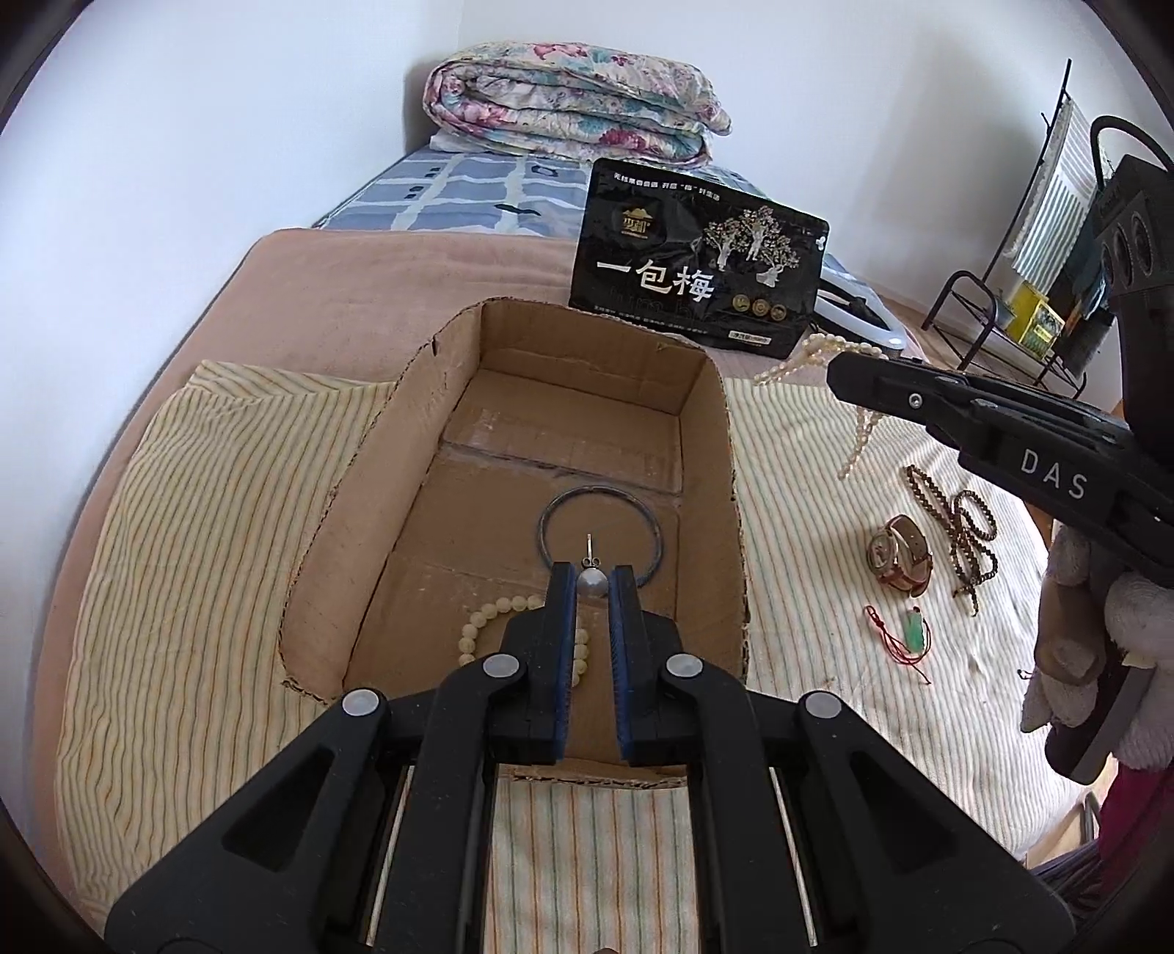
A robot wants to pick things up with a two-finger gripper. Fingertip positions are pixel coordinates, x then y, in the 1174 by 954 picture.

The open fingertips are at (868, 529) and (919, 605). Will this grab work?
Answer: Yes

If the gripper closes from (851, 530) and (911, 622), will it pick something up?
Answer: No

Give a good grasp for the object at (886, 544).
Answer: [[874, 517], [928, 605]]

